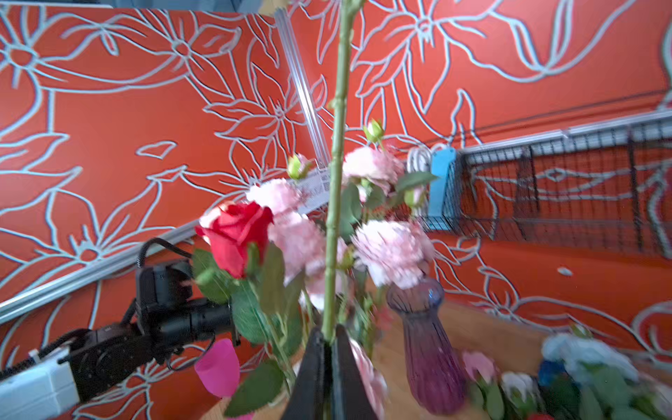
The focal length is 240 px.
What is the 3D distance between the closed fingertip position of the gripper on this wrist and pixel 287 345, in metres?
0.137

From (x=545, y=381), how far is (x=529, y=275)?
0.201 m

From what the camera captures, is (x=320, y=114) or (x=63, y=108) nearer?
(x=63, y=108)

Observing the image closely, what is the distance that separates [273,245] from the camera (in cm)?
17.8

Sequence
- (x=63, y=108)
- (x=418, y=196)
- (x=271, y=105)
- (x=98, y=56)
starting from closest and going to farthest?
(x=418, y=196)
(x=63, y=108)
(x=98, y=56)
(x=271, y=105)

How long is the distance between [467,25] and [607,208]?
385 mm

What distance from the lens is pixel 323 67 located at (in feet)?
2.453

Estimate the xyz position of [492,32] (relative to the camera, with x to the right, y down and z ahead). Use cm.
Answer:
(29.3, -28.3, 41.8)

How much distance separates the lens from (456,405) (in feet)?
1.407

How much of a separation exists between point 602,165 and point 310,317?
50.7 cm

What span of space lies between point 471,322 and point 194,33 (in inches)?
40.56

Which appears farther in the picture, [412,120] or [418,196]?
[412,120]

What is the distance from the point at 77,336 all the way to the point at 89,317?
0.280 metres

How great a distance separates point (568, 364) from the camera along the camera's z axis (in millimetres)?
363

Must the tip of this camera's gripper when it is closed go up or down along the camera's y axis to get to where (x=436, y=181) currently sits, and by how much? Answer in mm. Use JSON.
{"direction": "up", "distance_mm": 92}

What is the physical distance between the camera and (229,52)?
2.314 feet

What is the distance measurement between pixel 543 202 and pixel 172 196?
2.754 feet

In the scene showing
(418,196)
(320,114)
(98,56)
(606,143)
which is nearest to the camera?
(418,196)

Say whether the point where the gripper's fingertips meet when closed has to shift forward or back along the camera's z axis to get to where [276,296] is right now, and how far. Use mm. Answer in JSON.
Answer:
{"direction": "forward", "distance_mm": 94}

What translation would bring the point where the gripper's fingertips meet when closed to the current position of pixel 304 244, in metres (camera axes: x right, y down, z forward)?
(-0.021, -0.014, 0.128)

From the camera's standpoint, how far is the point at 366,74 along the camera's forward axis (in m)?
0.639

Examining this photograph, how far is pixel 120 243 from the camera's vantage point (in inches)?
21.75

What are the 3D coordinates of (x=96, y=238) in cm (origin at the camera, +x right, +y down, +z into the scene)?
(-52.0, 7.5, 52.8)

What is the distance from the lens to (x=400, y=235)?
234mm

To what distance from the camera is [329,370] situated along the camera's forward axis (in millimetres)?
76

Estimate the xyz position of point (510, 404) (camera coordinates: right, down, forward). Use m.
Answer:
(0.296, 0.305, 0.380)

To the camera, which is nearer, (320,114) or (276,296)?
(276,296)
